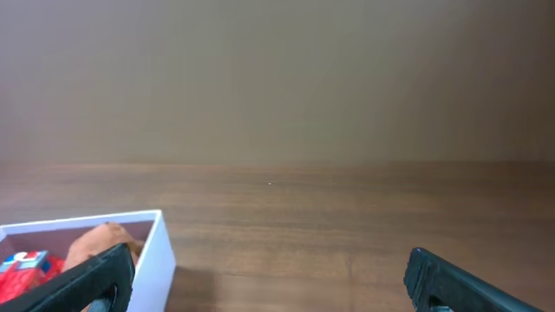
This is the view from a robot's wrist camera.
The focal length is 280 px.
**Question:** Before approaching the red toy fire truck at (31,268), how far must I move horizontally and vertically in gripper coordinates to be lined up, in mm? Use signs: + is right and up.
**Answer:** -259, -161

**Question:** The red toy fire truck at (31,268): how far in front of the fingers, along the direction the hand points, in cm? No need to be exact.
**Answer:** 15

